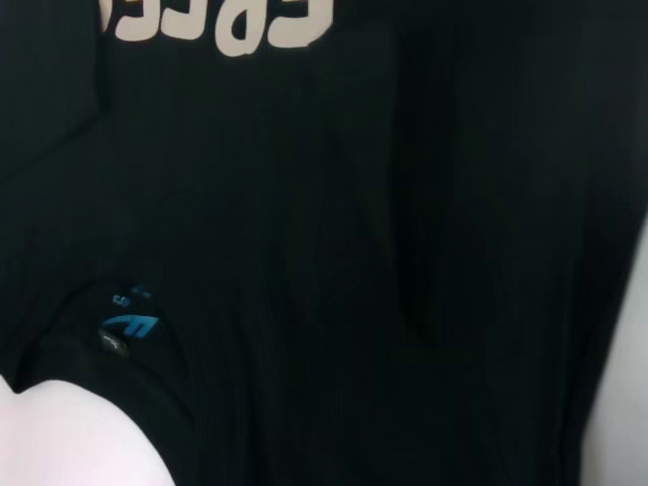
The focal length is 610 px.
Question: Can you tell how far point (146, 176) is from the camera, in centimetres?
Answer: Somewhere near 32.1 centimetres.

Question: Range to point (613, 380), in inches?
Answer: 7.5 inches or so.

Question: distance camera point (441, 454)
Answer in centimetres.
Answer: Somewhere near 21.5 centimetres.

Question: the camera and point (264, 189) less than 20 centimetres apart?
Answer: no

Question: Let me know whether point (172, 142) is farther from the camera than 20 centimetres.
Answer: yes

